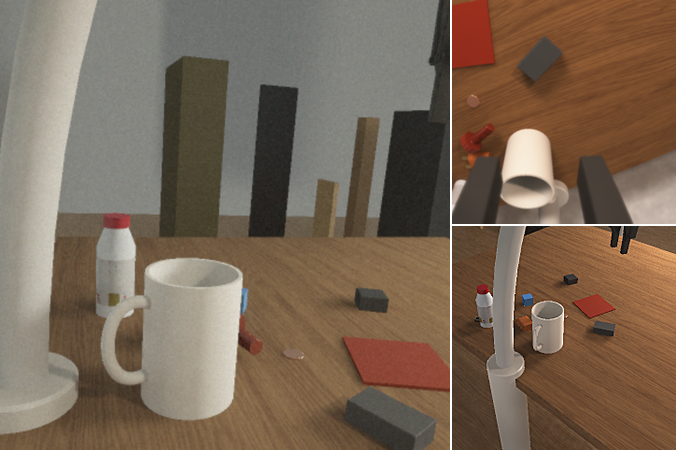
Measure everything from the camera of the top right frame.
Input: After going 30 cm forward, am I still short of the coin?
Output: nope
Input: How do I get my jaws over to the tile at x=461, y=35? Need all three directions. (Unit: cm) A rough figure will do. Leave out the unit. Use signs: + is left and down and forward.
Output: [11, -4, 23]
Input: Would the hand remain short of the mug following a 11 cm forward move along its axis?
Output: yep
Input: Relative move from jaws to the block at x=539, y=58, in cm? A rough figure will do. Leave out the unit. Use signs: + is left and down and forward.
Output: [0, 0, 22]
Input: With respect to the gripper, is the mug located on the left or on the right?
Output: left
